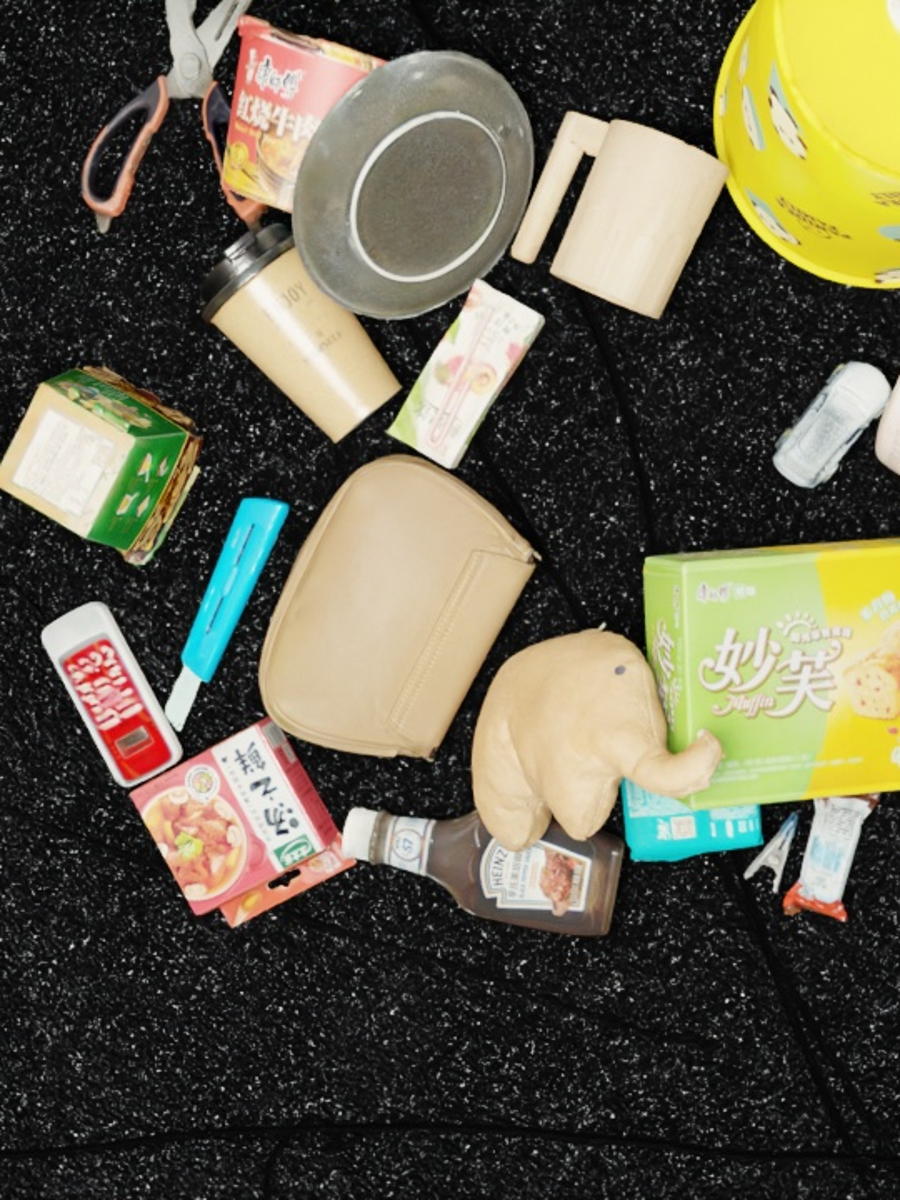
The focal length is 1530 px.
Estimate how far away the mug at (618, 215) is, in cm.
100.7
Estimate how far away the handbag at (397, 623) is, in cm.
105.0
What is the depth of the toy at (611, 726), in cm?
97.9
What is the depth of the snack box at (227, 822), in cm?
110.9
